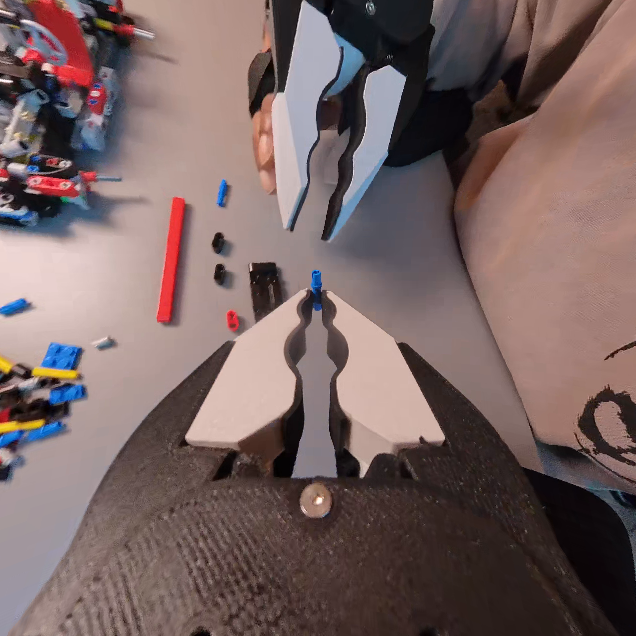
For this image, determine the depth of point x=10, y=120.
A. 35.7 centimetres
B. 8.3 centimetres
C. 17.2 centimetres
C.
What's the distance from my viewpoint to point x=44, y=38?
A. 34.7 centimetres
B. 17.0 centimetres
B.
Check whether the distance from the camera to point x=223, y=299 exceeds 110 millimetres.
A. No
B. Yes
B.
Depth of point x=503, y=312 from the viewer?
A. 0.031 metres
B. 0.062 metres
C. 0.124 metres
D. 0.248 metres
D.
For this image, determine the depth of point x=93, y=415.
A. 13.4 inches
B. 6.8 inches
B.
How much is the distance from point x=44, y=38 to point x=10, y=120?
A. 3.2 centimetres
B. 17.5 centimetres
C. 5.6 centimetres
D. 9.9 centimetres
C.
